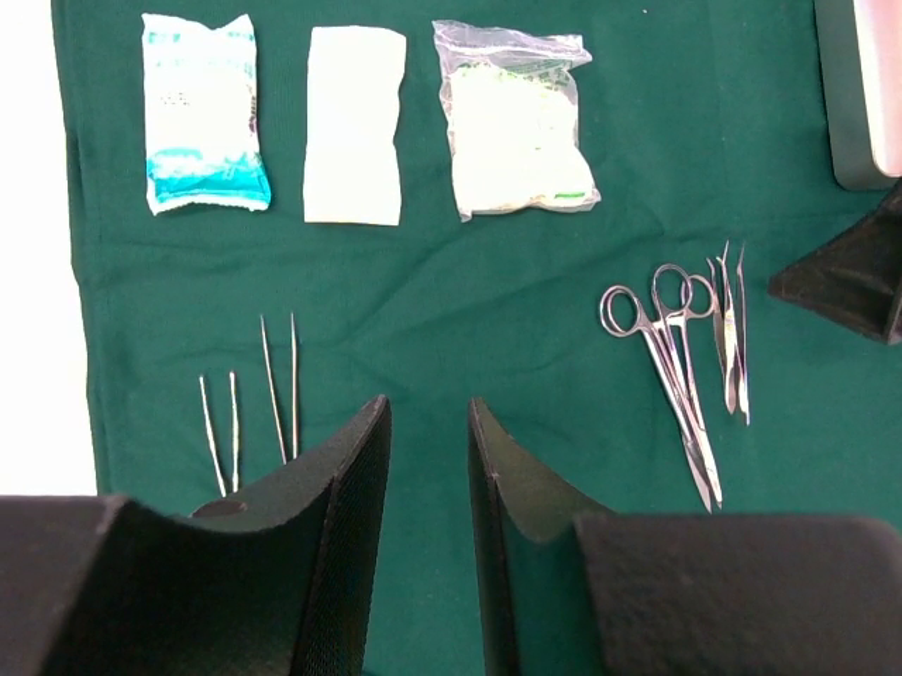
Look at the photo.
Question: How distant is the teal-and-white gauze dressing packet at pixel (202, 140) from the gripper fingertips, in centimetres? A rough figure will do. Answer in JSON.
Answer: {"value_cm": 22}

